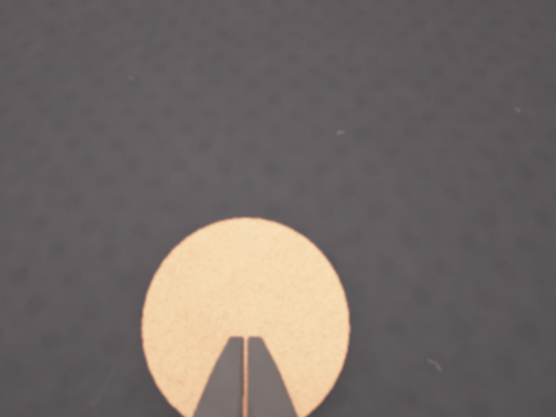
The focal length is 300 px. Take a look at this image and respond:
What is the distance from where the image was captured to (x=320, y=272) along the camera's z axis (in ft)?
0.503

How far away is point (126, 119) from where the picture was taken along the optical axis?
0.197m

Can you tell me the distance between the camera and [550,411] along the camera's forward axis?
0.138 meters

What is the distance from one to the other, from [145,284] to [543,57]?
1.045 ft

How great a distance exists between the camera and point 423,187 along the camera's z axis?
0.186 meters

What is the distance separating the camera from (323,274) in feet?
0.503

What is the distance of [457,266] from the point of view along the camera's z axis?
165 mm

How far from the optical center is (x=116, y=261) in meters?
0.152

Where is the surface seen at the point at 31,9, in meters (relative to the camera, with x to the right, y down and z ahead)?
(-0.226, -0.181, 0.251)

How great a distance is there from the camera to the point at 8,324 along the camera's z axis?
0.133 metres

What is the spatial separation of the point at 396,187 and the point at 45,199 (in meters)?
0.209

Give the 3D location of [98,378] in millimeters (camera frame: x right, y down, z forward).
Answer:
(-82, 77, 127)

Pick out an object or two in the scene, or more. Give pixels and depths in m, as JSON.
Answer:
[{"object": "coaster", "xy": [245, 300], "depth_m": 0.144}]
